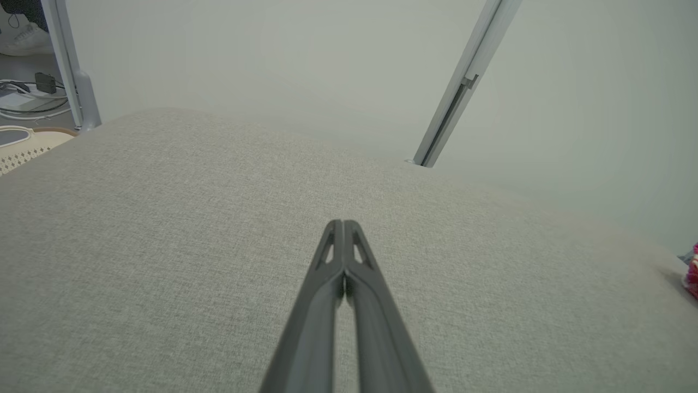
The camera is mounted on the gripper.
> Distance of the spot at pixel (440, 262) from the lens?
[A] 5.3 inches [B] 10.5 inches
[B] 10.5 inches
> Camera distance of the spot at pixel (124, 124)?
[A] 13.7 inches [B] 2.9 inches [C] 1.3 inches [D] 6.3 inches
[A] 13.7 inches
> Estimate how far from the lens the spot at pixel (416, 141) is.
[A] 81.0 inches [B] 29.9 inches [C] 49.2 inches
[B] 29.9 inches
